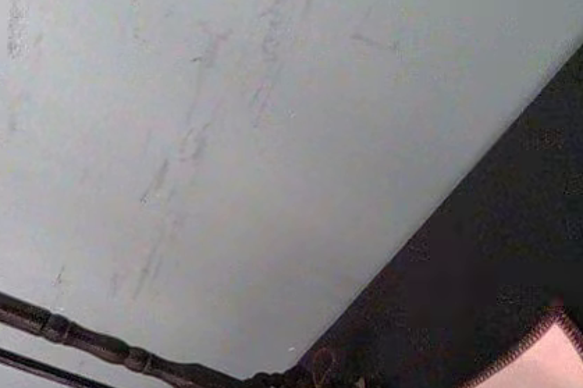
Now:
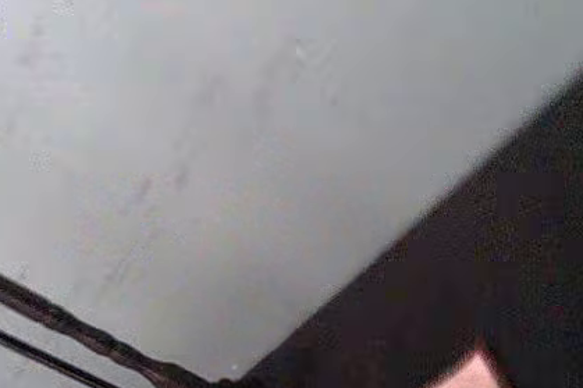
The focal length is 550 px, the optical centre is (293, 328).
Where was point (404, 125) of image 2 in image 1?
[443, 52]
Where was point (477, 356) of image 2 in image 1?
[555, 324]
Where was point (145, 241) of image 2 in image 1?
[172, 228]
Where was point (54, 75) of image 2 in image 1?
[43, 61]
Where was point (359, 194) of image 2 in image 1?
[400, 142]
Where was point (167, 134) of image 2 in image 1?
[174, 106]
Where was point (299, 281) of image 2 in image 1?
[346, 251]
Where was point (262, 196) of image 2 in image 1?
[289, 161]
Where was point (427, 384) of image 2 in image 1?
[496, 360]
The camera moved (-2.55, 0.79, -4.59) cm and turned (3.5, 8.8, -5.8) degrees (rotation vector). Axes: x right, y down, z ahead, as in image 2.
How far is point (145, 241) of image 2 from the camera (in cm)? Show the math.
In image 1: (172, 228)
Lens distortion: small
Without the rotation = (172, 228) rotated by (-3.5, -8.8, 5.8) degrees = (91, 242)
Shift in x = 91 − 145 = -54 px
Pixels from centre = 91 − 293 = -202 px
Depth = (focal length × move right − pixels from centre × move ahead) ÷ shift = (550 × (-2.55) − (-202) × (-4.59)) ÷ (-54) = (-1402.5 − 927.18) ÷ (-54) = -2329.68 ÷ (-54) = 43.1 cm
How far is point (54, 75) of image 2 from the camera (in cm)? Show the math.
In image 1: (43, 61)
Lens distortion: small
Without the rotation = (43, 61) rotated by (-3.5, -8.8, 5.8) degrees = (-28, 52)
Shift in x = -28 − 54 = -82 px
Pixels from centre = -28 − 293 = -321 px
Depth = (focal length × move right − pixels from centre × move ahead) ÷ shift = (550 × (-2.55) − (-321) × (-4.59)) ÷ (-82) = (-1402.5 − 1473.39) ÷ (-82) = -2875.89 ÷ (-82) = 35.1 cm
